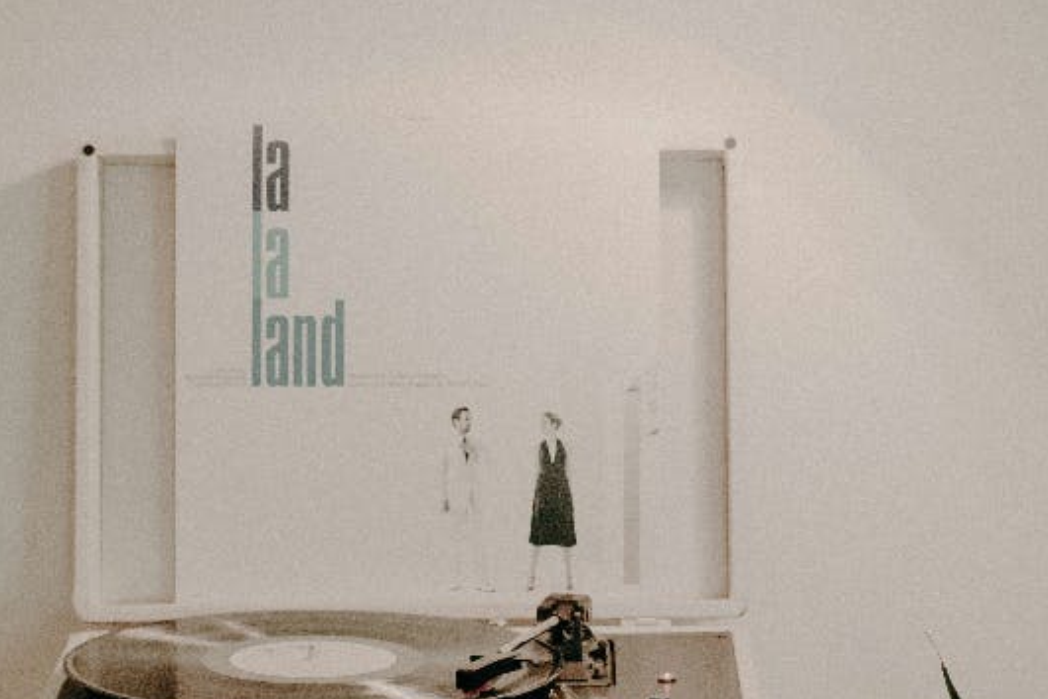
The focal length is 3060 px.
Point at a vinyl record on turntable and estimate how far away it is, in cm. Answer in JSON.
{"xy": [308, 676], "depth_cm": 183.0}
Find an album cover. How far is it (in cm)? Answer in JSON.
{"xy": [409, 358], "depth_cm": 206.8}
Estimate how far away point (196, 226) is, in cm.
206.3
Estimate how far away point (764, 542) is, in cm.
214.2
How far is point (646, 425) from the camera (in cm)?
208.3
